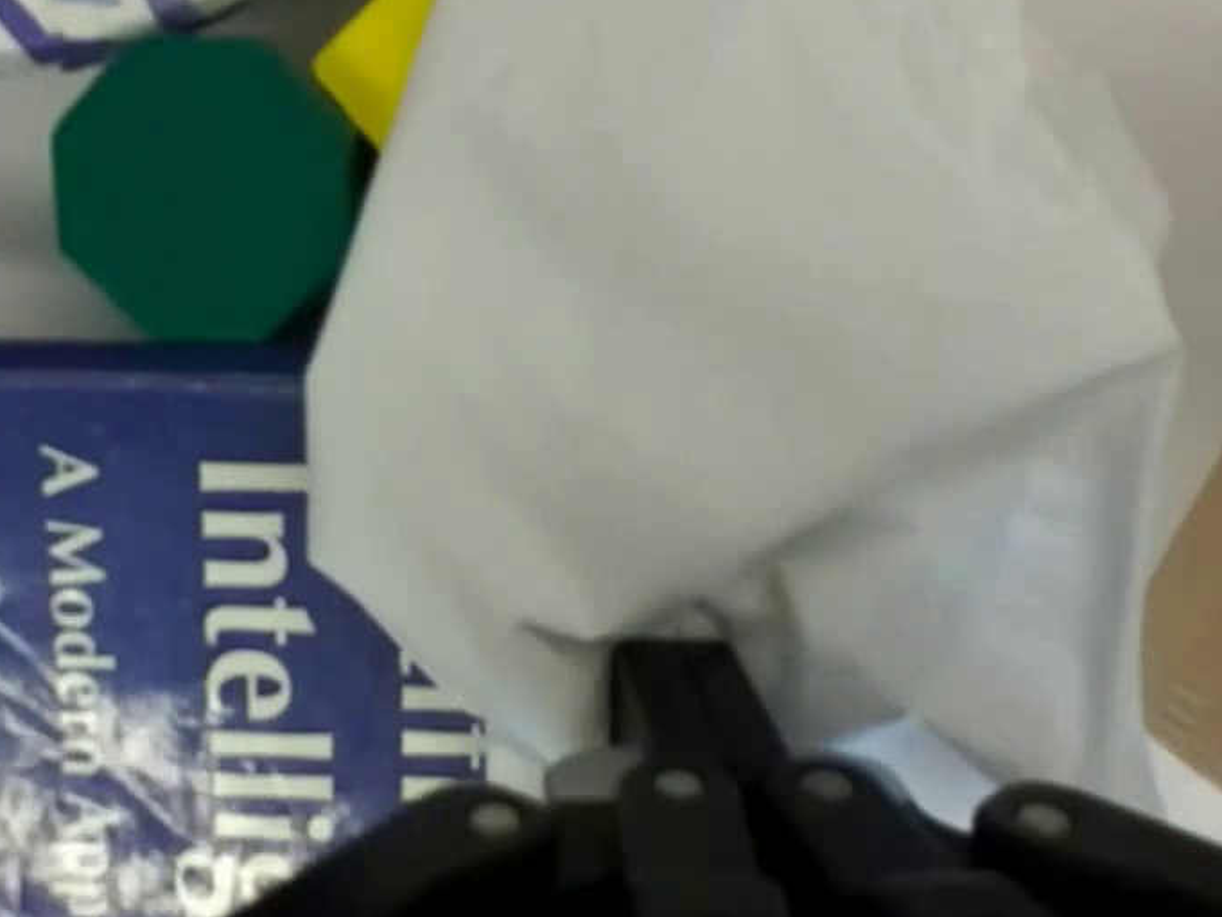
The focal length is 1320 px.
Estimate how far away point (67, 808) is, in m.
0.185
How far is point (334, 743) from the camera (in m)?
0.180
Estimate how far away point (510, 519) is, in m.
0.160
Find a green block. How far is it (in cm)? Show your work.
Pixel: (209, 185)
Edges: (94, 83), (323, 295)
Span in the image = √((323 − 94)² + (295 − 83)²) = 312 px
True span ≈ 3.8 cm
Distance = focal length × true span ÷ span in the image = 1320 × 3.8 ÷ 312 = 16.1 cm
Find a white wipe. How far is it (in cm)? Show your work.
Pixel: (711, 327)
Edges: (322, 333), (1177, 377)
Span in the image = √((1177 − 322)² + (377 − 333)²) = 856 px
True span ≈ 9.5 cm
Distance = focal length × true span ÷ span in the image = 1320 × 9.5 ÷ 856 = 14.6 cm
